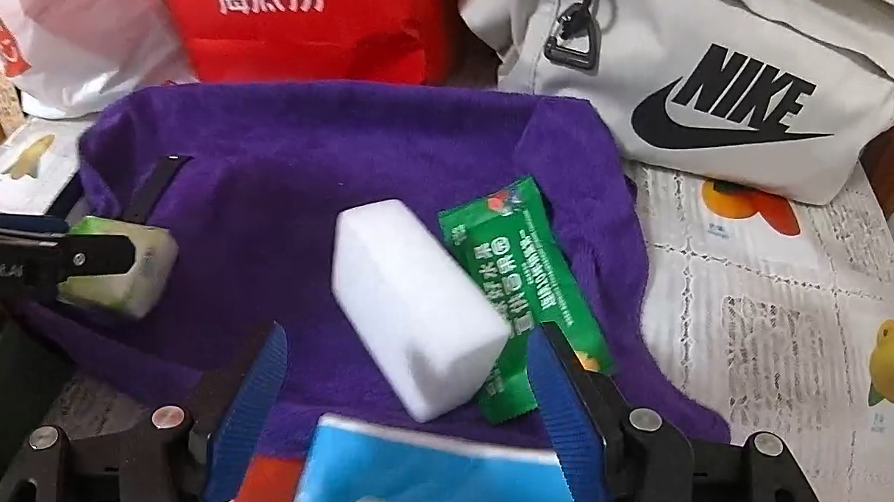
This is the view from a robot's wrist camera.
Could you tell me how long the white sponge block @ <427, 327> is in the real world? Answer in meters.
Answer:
approximately 0.089 meters
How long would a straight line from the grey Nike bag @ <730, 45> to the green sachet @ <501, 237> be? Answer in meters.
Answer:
approximately 0.174 meters
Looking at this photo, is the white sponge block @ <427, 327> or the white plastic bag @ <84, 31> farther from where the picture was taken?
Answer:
the white plastic bag
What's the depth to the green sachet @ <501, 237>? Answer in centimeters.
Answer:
approximately 22.2 centimeters
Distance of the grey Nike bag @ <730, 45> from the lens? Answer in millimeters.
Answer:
approximately 194 millimeters
